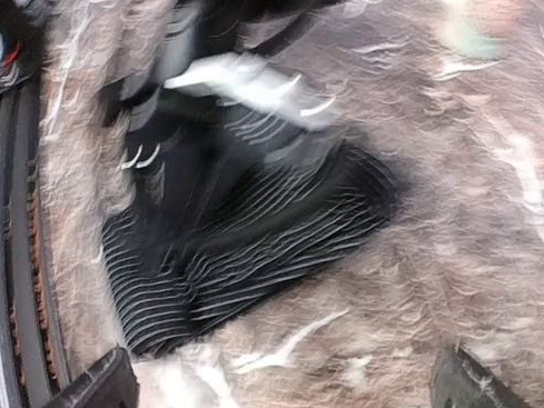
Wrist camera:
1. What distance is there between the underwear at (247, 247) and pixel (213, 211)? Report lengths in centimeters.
3.1 cm
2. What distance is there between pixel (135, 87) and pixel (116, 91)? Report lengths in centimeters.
2.5 cm
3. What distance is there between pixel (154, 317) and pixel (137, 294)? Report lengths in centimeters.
1.8 cm
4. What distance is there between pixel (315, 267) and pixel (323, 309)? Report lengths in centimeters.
2.5 cm
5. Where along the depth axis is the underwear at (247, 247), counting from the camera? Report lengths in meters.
0.226 m
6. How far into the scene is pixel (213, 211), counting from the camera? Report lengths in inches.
8.4 in
